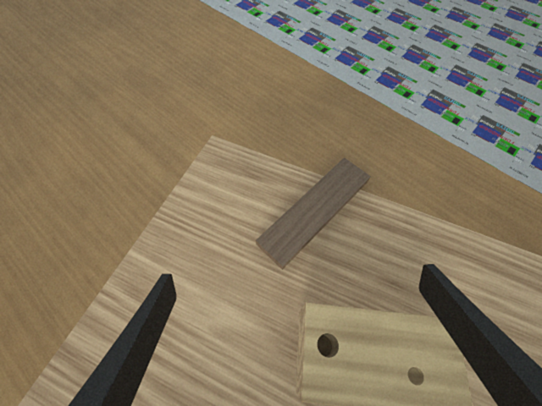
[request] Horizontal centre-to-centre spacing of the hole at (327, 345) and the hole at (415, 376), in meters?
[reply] 0.042 meters
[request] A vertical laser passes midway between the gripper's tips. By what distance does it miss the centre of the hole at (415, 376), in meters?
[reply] 0.068 meters
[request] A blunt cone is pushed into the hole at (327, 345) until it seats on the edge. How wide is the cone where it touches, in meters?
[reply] 0.011 meters
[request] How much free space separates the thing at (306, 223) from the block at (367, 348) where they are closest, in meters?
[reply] 0.029 meters
